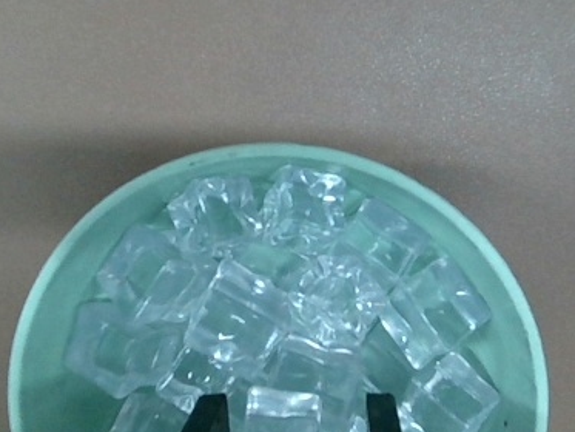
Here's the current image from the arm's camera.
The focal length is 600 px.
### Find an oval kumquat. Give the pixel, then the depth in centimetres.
I can't spot any oval kumquat.

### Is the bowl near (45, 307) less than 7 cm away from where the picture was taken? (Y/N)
N

